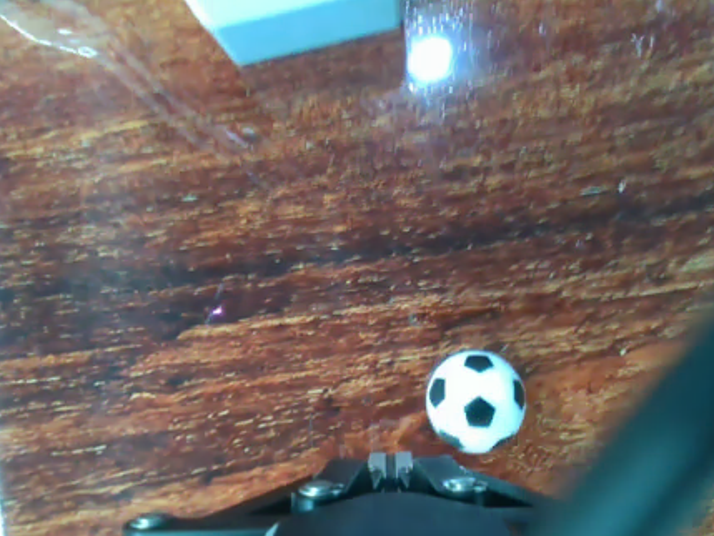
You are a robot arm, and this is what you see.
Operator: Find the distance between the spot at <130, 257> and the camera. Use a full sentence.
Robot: The depth of the spot at <130, 257> is 0.304 metres.
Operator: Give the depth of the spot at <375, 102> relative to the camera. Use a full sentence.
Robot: The camera is separated from the spot at <375, 102> by 0.299 metres.
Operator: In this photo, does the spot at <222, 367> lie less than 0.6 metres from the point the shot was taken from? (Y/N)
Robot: Y
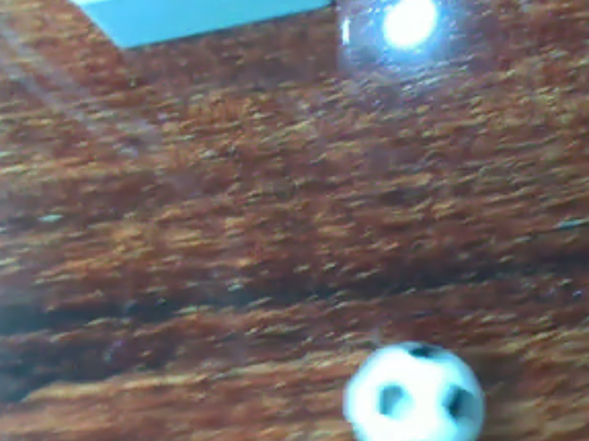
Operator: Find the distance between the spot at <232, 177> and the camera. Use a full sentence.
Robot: The depth of the spot at <232, 177> is 0.289 metres.
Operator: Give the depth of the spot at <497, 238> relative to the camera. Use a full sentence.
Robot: The camera is separated from the spot at <497, 238> by 0.278 metres.
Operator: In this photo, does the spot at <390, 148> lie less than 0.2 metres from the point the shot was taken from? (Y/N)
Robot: N
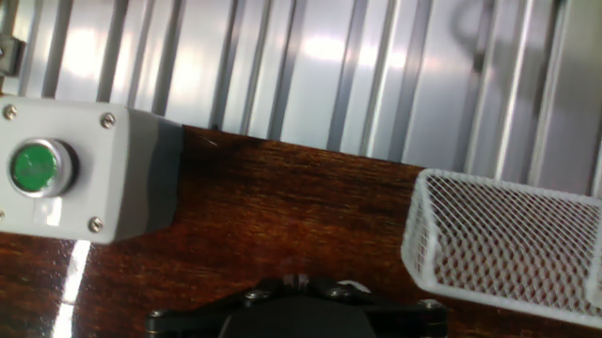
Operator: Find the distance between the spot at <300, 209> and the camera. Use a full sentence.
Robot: The depth of the spot at <300, 209> is 0.274 metres.
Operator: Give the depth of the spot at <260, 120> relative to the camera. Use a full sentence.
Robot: The camera is separated from the spot at <260, 120> by 0.281 metres.
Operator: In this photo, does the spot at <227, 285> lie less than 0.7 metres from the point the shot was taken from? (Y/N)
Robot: Y
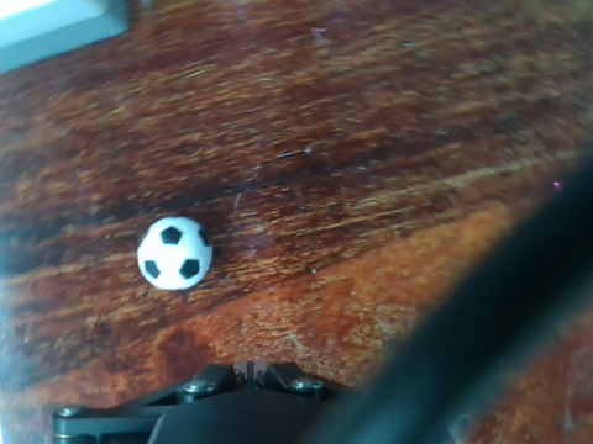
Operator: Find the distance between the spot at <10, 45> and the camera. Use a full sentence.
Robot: The depth of the spot at <10, 45> is 0.233 metres.
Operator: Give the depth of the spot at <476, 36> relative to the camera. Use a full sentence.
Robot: The camera is separated from the spot at <476, 36> by 0.284 metres.
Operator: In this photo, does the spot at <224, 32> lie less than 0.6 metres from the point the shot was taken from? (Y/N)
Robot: Y
